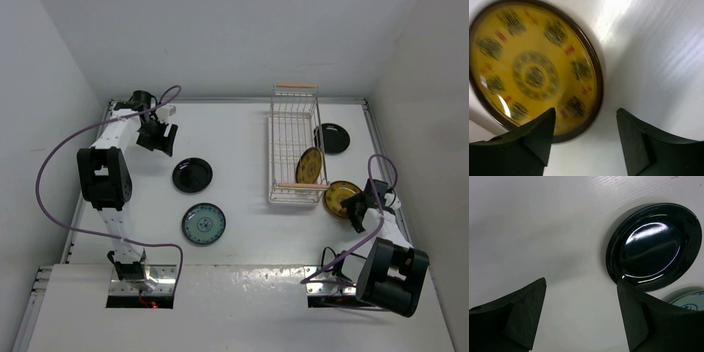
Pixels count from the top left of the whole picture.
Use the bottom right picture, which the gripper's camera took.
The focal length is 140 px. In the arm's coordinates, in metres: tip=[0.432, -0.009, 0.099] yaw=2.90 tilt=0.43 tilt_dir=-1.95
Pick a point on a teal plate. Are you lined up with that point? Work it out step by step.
Teal plate: at (689, 302)
Where the gripper would land: (579, 252)
Offset right in the picture ≈ 0.229 m
Offset up in the picture ≈ -0.124 m
Picture right, in the arm's axes = (cos(yaw), sin(yaw)) = (cos(2.90), sin(2.90)) = (-0.971, 0.239)
Picture up, in the arm's axes = (-sin(yaw), cos(yaw)) = (-0.239, -0.971)
Move = offset right · picture right + offset up · picture up = 0.229 · (-0.971, 0.239) + (-0.124) · (-0.239, -0.971) = (-0.193, 0.175) m
New position = tip + move = (0.432, -0.009) + (-0.193, 0.175) = (0.239, 0.166) m
Distance to move = √((-0.193)² + 0.175²) = 0.261 m
Lined up (within 0.02 m)? 0.261 ≥ 0.02, so no
